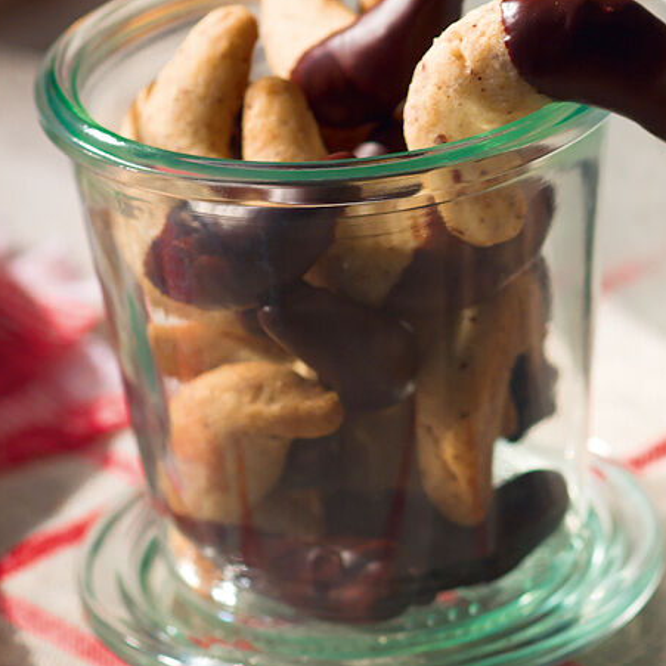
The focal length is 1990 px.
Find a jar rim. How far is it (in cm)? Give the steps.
Pixel: (226, 170)
Opposite edges: (36, 86), (603, 112)
Size in the image = √((603 − 36)² + (112 − 86)²) = 568 px
Physical size ≈ 8.6 cm
Depth = focal length × physical size / size in the image = 1990 × 8.6 / 568 = 30.1 cm
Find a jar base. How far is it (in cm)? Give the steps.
Pixel: (386, 650)
Opposite edges: (107, 641), (651, 592)
Size in the image = √((651 − 107)² + (641 − 592)²) = 546 px
Physical size ≈ 9.0 cm
Depth = focal length × physical size / size in the image = 1990 × 9.0 / 546 = 32.8 cm
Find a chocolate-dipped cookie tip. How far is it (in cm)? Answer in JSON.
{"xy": [604, 56], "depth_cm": 27.7}
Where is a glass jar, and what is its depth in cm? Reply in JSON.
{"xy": [344, 390], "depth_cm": 29.8}
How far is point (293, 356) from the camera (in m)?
0.300
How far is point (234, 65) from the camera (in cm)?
30.3
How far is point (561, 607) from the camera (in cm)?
33.0
